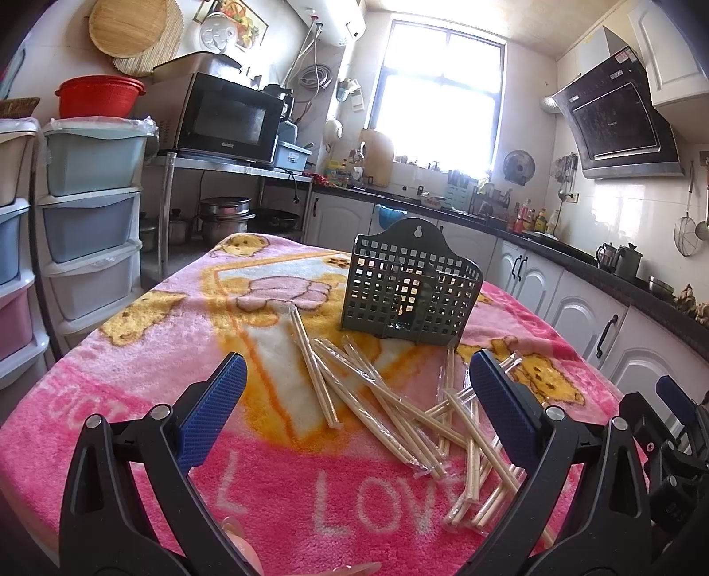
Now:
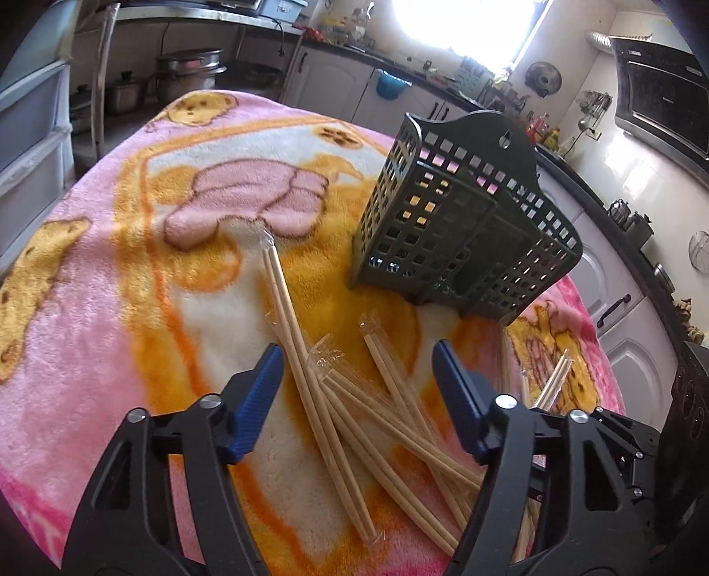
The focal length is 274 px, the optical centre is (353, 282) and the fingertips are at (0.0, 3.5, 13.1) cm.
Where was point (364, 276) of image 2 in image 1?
[345, 323]
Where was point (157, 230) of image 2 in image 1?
[232, 302]
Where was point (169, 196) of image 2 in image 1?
[235, 290]
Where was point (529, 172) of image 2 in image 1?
[442, 246]
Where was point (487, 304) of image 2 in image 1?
[431, 334]
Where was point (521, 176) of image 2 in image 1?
[437, 251]
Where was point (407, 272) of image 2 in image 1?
[369, 318]
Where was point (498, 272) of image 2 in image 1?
[427, 308]
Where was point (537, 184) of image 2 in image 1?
[452, 252]
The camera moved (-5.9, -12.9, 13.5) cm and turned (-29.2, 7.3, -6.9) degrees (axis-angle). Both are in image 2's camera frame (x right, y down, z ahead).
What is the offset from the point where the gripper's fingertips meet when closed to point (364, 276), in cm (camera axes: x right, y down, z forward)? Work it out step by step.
Match in image 1: (345, 323)
Lens distortion: small
Without the rotation = (345, 323) rotated by (29.2, -7.3, 6.9) degrees = (311, 175)
Parallax in y = 175 - 276 = -101 px
Pixels from centre = 175 - 282 = -107 px
Depth = (focal length * move down - pixels from centre * move ahead) / parallax = (274 * (-12.9) - (-107) * 13.5) / (-101) = (-3534.6 - (-1444.5)) / (-101) = -2090.1 / (-101) = 20.7 cm
Right of the camera = (x - centre x) * depth / focal length = (364 - 353) * 20.7 / 274 = 0.8 cm
Down from the camera = (y - centre y) * depth / focal length = (276 - 282) * 20.7 / 274 = -0.5 cm
From the fingertips = (right, down, depth) - fingertips = (0.8, -0.5, 20.7) - (0.0, 3.5, 13.1) = (0.8, -4.0, 7.6) cm
Between the fingers? no
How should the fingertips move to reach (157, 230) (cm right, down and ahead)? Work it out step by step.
Match in image 1: (232, 302)
Lens distortion: too large to triangulate
Depth: about 16.1 cm
Right of the camera: about -14.5 cm
Down from the camera: about -3.9 cm
From the fingertips = (right, down, depth) - fingertips = (-14.5, -3.9, 16.1) - (0.0, 3.5, 13.1) = (-14.5, -7.4, 3.0) cm
Between the fingers? no
